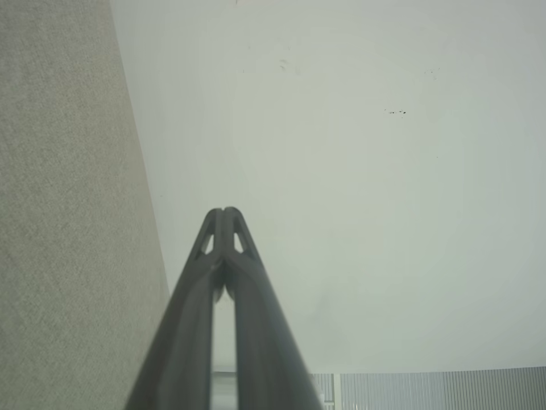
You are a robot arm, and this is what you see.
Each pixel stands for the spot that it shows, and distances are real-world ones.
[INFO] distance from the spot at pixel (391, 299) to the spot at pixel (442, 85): 542 mm
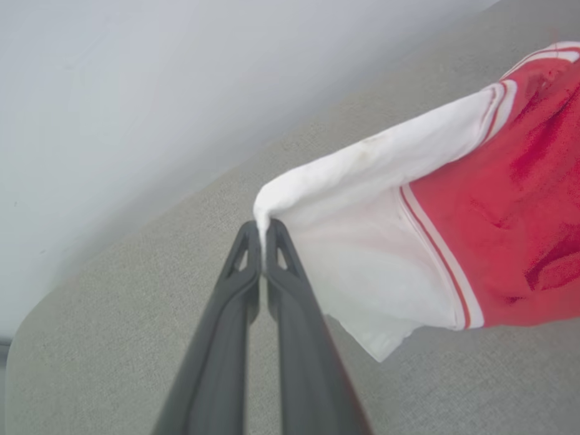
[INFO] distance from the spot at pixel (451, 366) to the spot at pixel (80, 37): 527 mm
